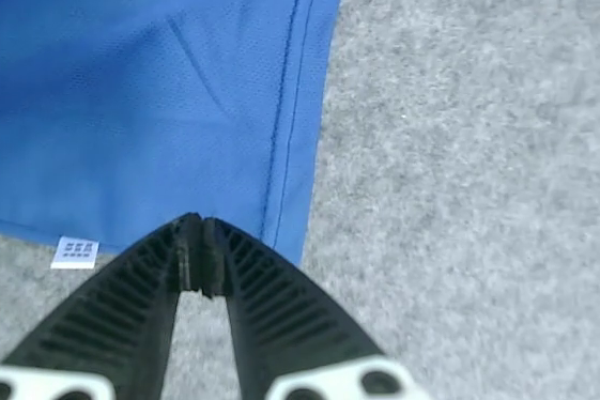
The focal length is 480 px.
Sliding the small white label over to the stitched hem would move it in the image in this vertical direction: up.
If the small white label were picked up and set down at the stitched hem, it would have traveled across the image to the right.
